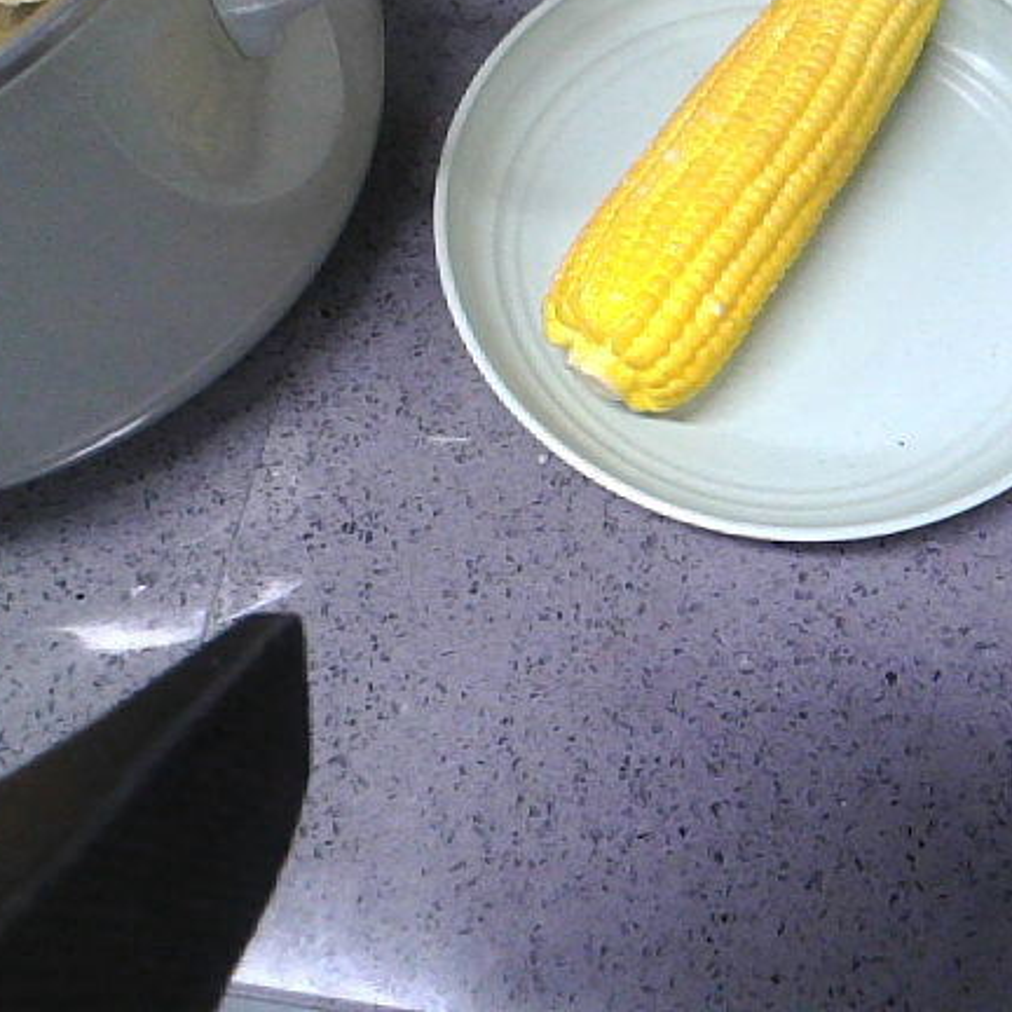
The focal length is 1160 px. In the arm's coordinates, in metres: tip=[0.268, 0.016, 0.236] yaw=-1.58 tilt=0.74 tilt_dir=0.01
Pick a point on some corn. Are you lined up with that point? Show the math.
Corn: pixel (664, 284)
Where the gripper would land if lowered vertically: (674, 798)
Error right in the image ≈ -0.004 m
Error up in the image ≈ 0.118 m
Image right, in the arm's axes = (cos(yaw), sin(yaw)) = (cos(-1.58), sin(-1.58)) = (-0.009, -1.000)
Image up, in the arm's axes = (-sin(yaw), cos(yaw)) = (1.000, -0.009)
Move = error right × image right + error up × image up = -0.004 × (-0.009, -1.000) + 0.118 × (1.000, -0.009) = (0.118, 0.003) m
Target = tip + move = (0.268, 0.016) + (0.118, 0.003) = (0.386, 0.019) m
Length of the move = √(0.118² + 0.003²) = 0.118 m
Lined up (within 0.02 m)? 0.118 ≥ 0.02, so no
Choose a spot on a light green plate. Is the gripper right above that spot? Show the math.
Light green plate: pixel (954, 322)
Where the gripper would land if lowered vertically: (674, 798)
Error right in the image ≈ 0.078 m
Error up in the image ≈ 0.128 m
Image right, in the arm's axes = (cos(yaw), sin(yaw)) = (cos(-1.58), sin(-1.58)) = (-0.009, -1.000)
Image up, in the arm's axes = (-sin(yaw), cos(yaw)) = (1.000, -0.009)
Move = error right × image right + error up × image up = 0.078 × (-0.009, -1.000) + 0.128 × (1.000, -0.009) = (0.127, -0.079) m
Target = tip + move = (0.268, 0.016) + (0.127, -0.079) = (0.395, -0.063) m
Length of the move = √(0.127² + (-0.079)²) = 0.150 m
Lined up (within 0.02 m)? 0.150 ≥ 0.02, so no
